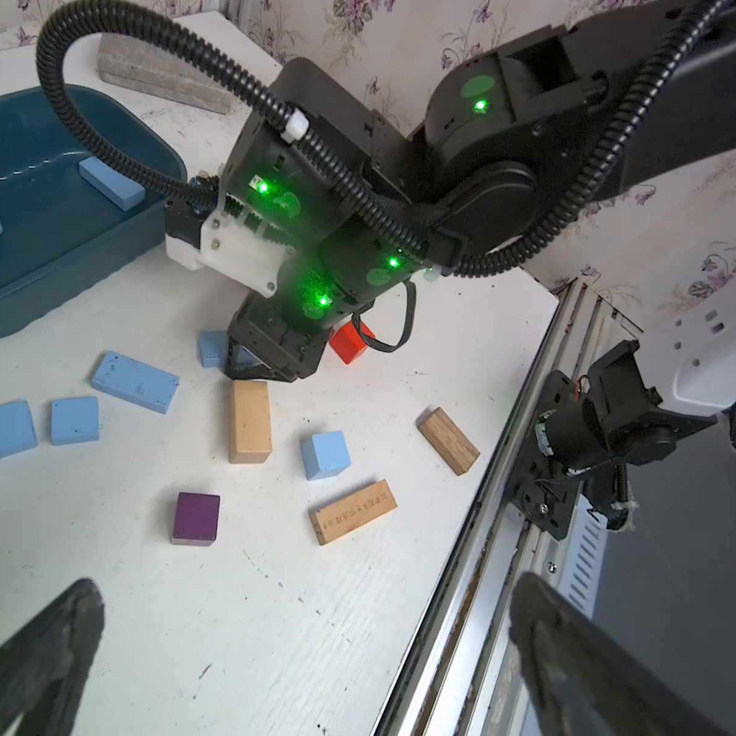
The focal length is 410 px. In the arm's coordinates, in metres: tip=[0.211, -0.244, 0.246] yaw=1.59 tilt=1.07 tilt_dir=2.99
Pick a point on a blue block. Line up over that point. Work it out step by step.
Blue block: at (134, 381)
Where the gripper would land: (207, 628)
Offset right in the picture ≈ -0.081 m
Offset up in the picture ≈ 0.159 m
Picture right, in the arm's axes = (cos(yaw), sin(yaw)) = (cos(1.59), sin(1.59)) = (-0.019, 1.000)
Picture up, in the arm's axes = (-sin(yaw), cos(yaw)) = (-1.000, -0.019)
Move = offset right * picture right + offset up * picture up = -0.081 * (-0.019, 1.000) + 0.159 * (-1.000, -0.019) = (-0.157, -0.084) m
Target = tip + move = (0.211, -0.244) + (-0.157, -0.084) = (0.054, -0.328) m
Distance to move = sqrt((-0.157)^2 + (-0.084)^2) = 0.178 m
Lined up before moving (within 0.02 m)? 0.178 >= 0.02, so no
